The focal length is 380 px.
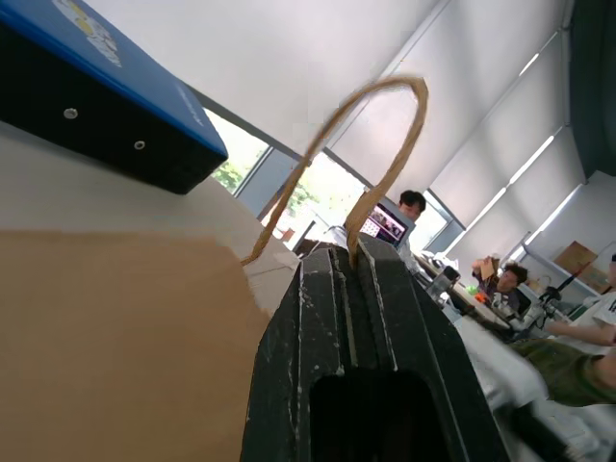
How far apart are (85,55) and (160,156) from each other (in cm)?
15.5

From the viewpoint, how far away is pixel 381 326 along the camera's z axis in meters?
0.061

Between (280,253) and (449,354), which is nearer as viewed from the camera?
(449,354)

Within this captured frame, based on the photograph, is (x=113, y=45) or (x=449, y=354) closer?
(x=449, y=354)

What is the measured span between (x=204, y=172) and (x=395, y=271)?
54.7 cm

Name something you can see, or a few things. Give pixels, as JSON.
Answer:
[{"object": "twine handle", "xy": [411, 140]}]

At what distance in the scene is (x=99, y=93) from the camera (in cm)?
39.1

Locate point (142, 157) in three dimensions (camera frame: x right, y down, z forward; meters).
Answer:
(-0.214, -0.098, 0.490)

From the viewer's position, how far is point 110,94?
398 millimetres

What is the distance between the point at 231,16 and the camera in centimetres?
93.8

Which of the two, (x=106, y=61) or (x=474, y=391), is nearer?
(x=474, y=391)

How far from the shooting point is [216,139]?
0.583 metres

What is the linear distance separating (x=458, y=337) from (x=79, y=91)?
1.430 ft

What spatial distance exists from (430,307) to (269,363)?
2.9 centimetres

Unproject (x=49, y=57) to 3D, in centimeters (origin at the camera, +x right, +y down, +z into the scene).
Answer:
(-23.5, -16.0, 34.1)

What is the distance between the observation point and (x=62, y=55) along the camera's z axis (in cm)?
34.6

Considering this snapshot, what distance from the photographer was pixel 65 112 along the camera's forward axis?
1.272 feet

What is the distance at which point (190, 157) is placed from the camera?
535 mm
